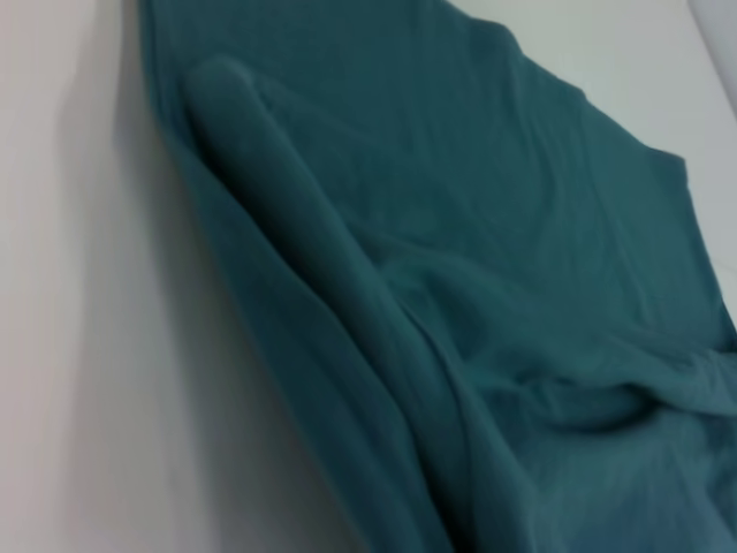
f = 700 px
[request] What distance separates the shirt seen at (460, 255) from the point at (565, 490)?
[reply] The segment joining the shirt seen at (460, 255) and the point at (565, 490) has a length of 12.5 cm.
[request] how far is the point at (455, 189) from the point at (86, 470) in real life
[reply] A straight line from the point at (86, 470) to the point at (455, 189) would be 25.3 cm long.
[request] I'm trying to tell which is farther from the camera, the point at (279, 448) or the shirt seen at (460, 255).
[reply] Of the point at (279, 448) and the shirt seen at (460, 255), the one farther from the camera is the shirt seen at (460, 255).
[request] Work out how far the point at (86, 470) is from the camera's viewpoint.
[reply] The distance from the camera to the point at (86, 470) is 19.6 cm.
